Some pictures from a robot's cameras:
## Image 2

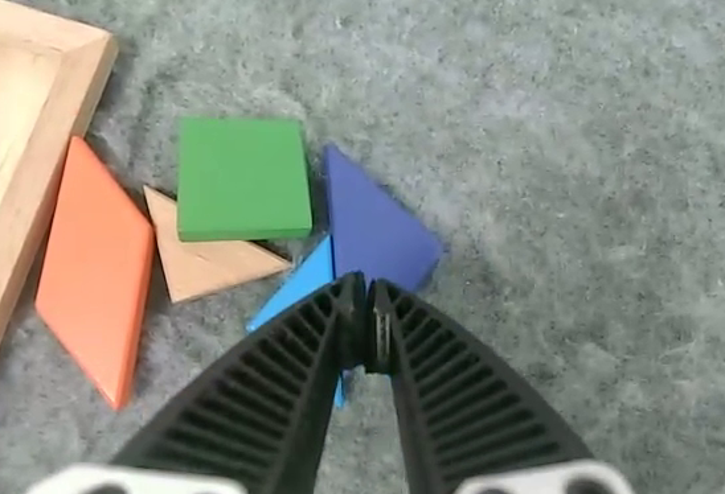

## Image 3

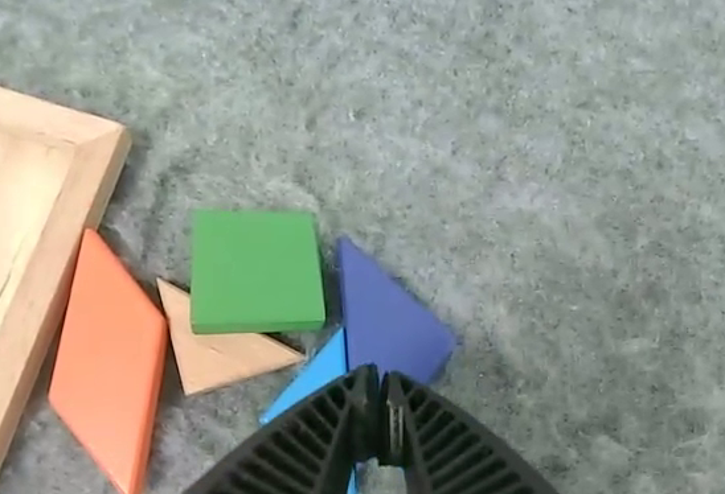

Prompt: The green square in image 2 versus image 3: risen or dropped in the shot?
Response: risen

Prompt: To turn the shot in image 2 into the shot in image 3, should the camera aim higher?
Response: yes

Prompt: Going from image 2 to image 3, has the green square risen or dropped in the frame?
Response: dropped

